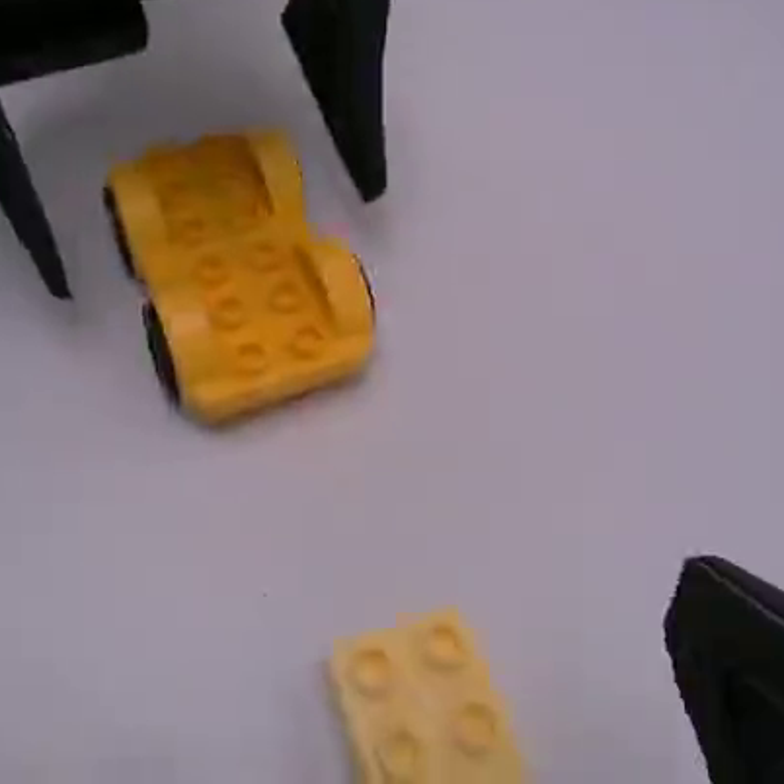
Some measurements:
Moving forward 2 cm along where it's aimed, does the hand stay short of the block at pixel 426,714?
Yes
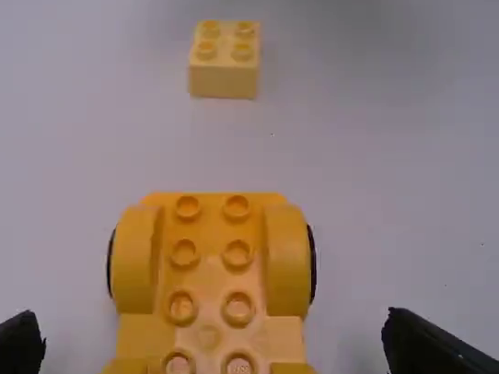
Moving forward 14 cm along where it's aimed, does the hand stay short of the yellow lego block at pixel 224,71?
No
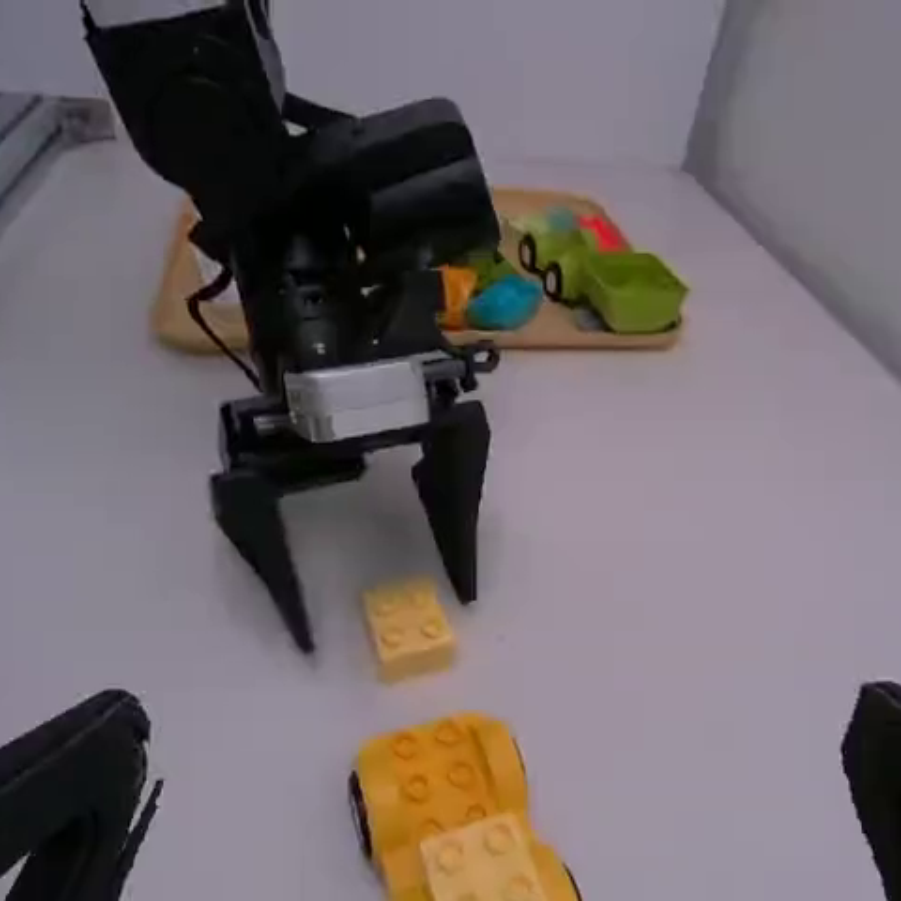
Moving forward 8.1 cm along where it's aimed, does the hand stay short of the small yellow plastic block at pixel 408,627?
Yes
